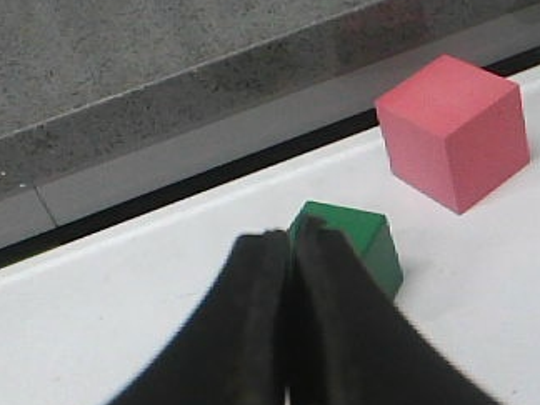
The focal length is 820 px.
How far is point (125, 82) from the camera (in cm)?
51.9
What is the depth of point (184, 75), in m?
0.512
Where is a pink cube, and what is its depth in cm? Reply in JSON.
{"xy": [450, 120], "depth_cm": 45.7}
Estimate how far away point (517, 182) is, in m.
0.488
